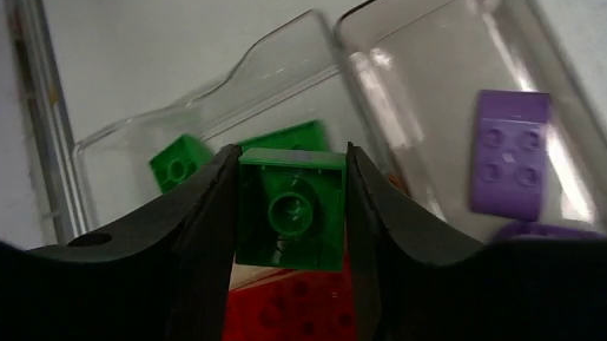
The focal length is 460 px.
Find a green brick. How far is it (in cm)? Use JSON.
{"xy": [186, 155], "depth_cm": 27.2}
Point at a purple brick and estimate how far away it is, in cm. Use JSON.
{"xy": [508, 178], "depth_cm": 21.2}
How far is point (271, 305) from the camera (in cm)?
22.0
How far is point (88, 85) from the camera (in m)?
0.333
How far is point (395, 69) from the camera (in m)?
0.255
